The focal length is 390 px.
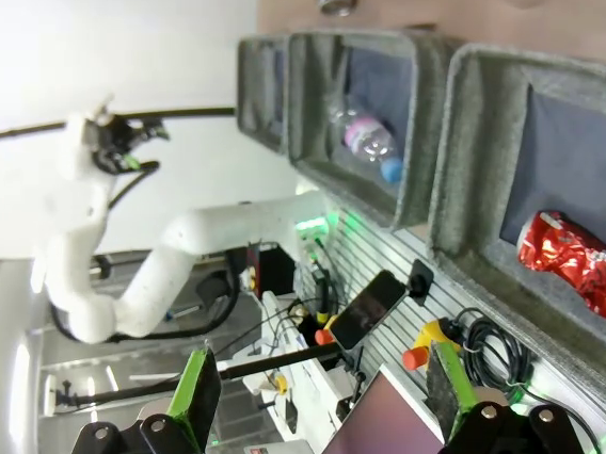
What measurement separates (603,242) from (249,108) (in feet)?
2.61

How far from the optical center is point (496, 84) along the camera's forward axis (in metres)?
0.32

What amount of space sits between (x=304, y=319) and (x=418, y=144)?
853 millimetres

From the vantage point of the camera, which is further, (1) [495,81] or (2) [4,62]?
(2) [4,62]

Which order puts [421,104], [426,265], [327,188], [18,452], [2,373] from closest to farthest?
[421,104] < [327,188] < [426,265] < [18,452] < [2,373]

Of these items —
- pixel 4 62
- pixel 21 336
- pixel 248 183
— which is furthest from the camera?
pixel 21 336

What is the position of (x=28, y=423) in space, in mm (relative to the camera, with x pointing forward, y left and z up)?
(2318, 2281, -1577)

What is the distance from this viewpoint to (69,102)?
119.3cm

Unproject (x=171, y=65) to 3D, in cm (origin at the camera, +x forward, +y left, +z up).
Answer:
(124.5, 46.7, 57.5)

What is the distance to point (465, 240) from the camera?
0.39 m

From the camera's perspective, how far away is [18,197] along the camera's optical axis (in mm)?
1374

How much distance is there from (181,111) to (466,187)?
1210mm

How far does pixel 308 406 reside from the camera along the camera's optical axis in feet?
3.44

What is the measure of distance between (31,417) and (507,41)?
367.5 cm

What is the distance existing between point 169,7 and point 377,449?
1.40 meters

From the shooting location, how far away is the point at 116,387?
117.33 inches

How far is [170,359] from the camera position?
135.57 inches

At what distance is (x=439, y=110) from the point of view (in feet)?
1.20

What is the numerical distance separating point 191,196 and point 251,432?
2.33m

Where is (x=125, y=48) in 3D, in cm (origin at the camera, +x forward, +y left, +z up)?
(113.9, 60.7, 61.6)

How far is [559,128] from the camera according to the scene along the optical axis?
0.29 m

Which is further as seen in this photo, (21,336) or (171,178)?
(21,336)
